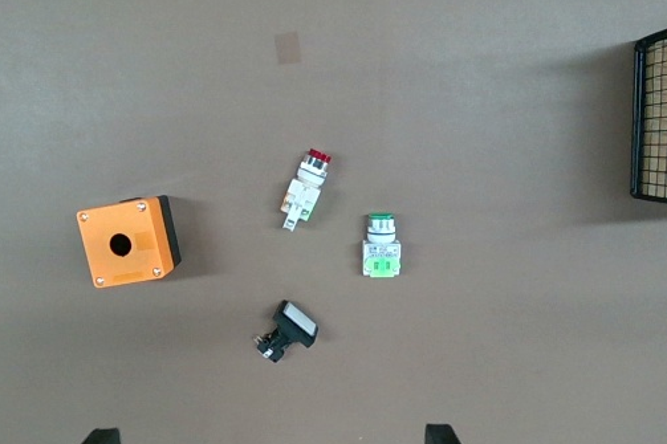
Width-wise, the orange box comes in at 87 mm.
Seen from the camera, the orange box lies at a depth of 489 mm.
